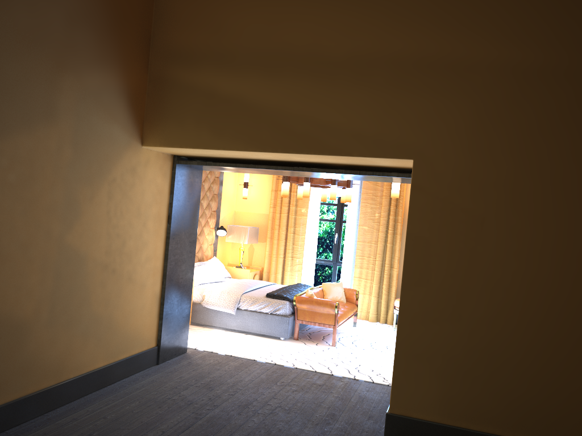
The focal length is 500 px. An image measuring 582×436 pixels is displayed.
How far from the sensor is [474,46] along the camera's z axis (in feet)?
12.5

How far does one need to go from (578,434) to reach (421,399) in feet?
3.58

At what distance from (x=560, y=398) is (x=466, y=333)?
2.51 feet

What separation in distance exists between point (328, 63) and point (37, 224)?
2.57 m

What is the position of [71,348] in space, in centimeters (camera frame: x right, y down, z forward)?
(-177, 97, 408)

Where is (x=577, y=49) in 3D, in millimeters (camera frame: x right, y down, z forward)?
(2043, -1276, 3591)

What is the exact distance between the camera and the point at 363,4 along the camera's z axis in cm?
407

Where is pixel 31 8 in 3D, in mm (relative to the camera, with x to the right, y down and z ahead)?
(-1751, -1489, 3401)

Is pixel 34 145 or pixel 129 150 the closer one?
pixel 34 145

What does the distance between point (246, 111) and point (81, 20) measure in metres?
1.44

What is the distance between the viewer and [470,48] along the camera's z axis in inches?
150

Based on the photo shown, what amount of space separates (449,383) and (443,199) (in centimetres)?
141

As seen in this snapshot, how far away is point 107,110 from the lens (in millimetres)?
4217

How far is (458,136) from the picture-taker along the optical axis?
151 inches

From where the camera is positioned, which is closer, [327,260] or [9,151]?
[9,151]

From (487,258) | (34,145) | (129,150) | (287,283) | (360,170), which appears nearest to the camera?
(34,145)

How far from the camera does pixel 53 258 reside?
3.80 meters

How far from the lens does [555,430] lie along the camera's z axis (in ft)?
11.9

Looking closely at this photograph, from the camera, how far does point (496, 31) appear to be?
12.3 feet

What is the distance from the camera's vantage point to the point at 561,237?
361cm

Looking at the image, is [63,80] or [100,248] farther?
[100,248]

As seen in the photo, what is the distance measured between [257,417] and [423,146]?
257 centimetres

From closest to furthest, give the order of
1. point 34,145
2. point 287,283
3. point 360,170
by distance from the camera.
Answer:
point 34,145, point 360,170, point 287,283
